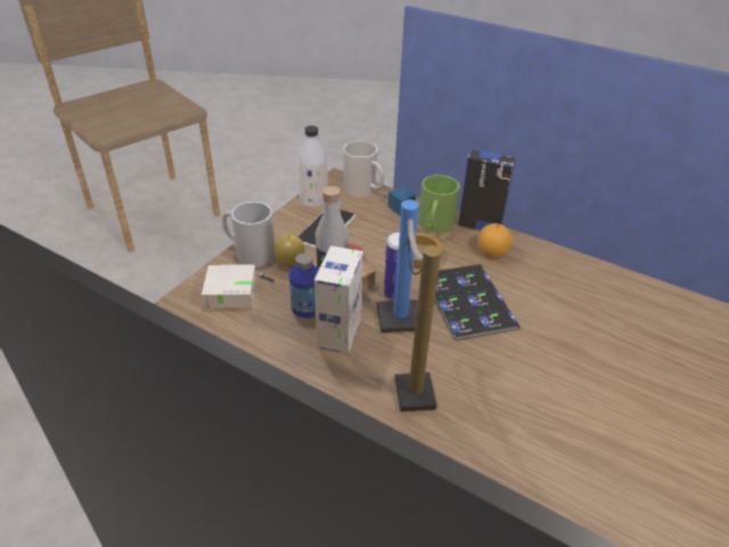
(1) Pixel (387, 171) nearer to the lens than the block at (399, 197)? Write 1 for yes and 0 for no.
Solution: 0
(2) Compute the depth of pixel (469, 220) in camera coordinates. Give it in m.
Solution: 1.40
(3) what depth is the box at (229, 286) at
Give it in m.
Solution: 1.18
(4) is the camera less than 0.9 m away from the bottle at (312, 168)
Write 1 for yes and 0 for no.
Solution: 0
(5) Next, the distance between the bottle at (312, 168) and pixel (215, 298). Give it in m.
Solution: 0.40
